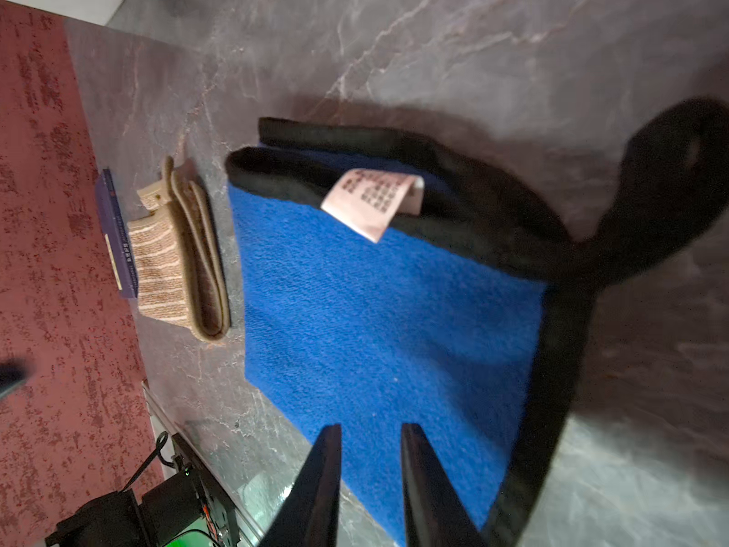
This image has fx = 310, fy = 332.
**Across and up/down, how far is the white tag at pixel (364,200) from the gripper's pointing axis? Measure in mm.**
left 2 mm / up 62 mm

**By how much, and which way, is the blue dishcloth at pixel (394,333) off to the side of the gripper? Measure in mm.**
right 10 mm

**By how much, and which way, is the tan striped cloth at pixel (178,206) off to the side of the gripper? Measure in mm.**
left 157 mm

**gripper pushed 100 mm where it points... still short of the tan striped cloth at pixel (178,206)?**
yes

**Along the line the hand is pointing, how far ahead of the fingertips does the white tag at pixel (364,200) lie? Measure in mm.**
35 mm

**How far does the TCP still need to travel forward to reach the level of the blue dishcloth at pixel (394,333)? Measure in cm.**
3.7 cm

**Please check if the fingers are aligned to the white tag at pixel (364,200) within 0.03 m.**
no

